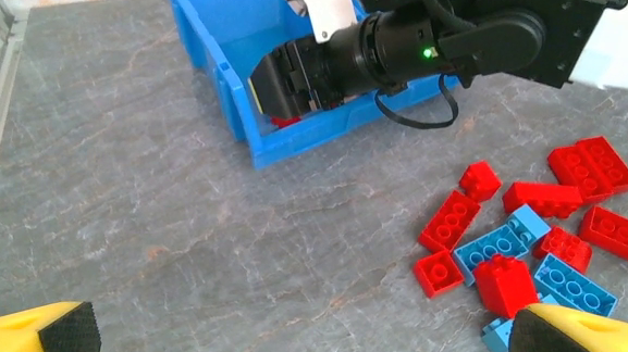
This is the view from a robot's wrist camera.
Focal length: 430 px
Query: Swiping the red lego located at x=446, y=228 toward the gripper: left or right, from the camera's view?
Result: left
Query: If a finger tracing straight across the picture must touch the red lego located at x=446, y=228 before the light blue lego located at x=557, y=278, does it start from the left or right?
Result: left
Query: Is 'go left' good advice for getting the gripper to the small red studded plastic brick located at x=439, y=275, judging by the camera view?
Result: no
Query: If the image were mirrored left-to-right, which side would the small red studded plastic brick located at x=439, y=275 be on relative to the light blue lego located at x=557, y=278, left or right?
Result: right
